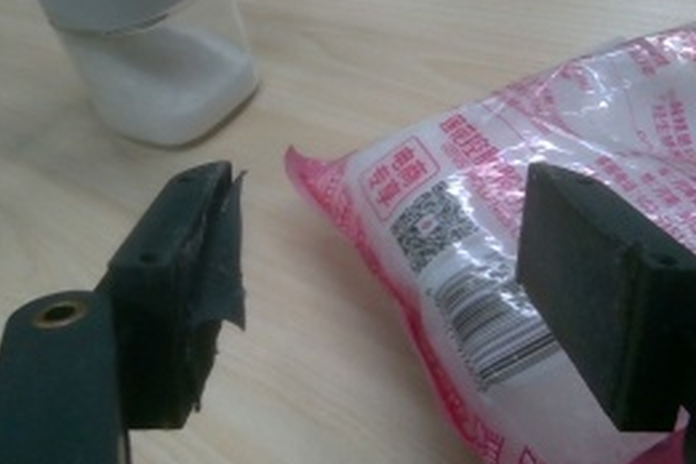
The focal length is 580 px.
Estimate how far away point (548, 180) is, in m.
0.091
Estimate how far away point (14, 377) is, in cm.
5.6
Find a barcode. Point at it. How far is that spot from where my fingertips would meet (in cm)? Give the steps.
Where the fingertips would meet: at (370, 196), depth ≈ 11.2 cm
Barcode: at (500, 332), depth ≈ 13.1 cm
Ahead = object depth - fingertip depth = 13.1 - 11.2 = 1.9 cm
Right of the fingertips ≈ 3.1 cm
Down from the fingertips ≈ 3.2 cm
Total distance = √(ahead² + right² + down²) = √(1.9² + 3.1² + 3.2²) = 4.8 cm
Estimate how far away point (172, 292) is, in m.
0.069
